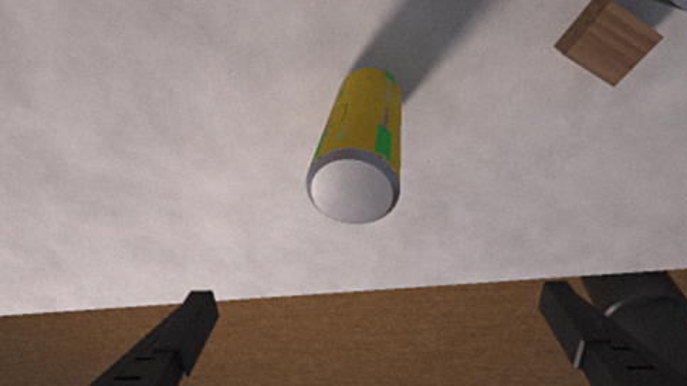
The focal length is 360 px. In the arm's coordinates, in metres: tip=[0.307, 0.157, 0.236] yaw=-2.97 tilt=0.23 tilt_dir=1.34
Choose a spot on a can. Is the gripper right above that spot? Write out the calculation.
Can: at (359, 151)
Going straight down, the gripper lands at: (395, 41)
Gap right in the image ≈ -0.016 m
Gap up in the image ≈ -0.020 m
Image right, in the arm's axes = (cos(yaw), sin(yaw)) = (cos(-2.97), sin(-2.97)) = (-0.985, -0.171)
Image up, in the arm's axes = (-sin(yaw), cos(yaw)) = (0.171, -0.985)
Move = gap right × image right + gap up × image up = -0.016 × (-0.985, -0.171) + (-0.020) × (0.171, -0.985) = (0.012, 0.022) m
Target = tip + move = (0.307, 0.157) + (0.012, 0.022) = (0.319, 0.179) m
Length of the move = √(0.012² + 0.022²) = 0.025 m
Lined up (within 0.02 m)? 0.025 ≥ 0.02, so no
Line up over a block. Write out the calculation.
Block: at (608, 40)
Going straight down, the gripper lands at: (395, 41)
Gap right in the image ≈ 0.143 m
Gap up in the image ≈ 0.004 m
Image right, in the arm's axes = (cos(yaw), sin(yaw)) = (cos(-2.97), sin(-2.97)) = (-0.985, -0.171)
Image up, in the arm's axes = (-sin(yaw), cos(yaw)) = (0.171, -0.985)
Move = gap right × image right + gap up × image up = 0.143 × (-0.985, -0.171) + 0.004 × (0.171, -0.985) = (-0.140, -0.028) m
Target = tip + move = (0.307, 0.157) + (-0.140, -0.028) = (0.167, 0.129) m
Length of the move = √((-0.140)² + (-0.028)²) = 0.143 m
Lined up before the move (within 0.02 m)? 0.143 ≥ 0.02, so no
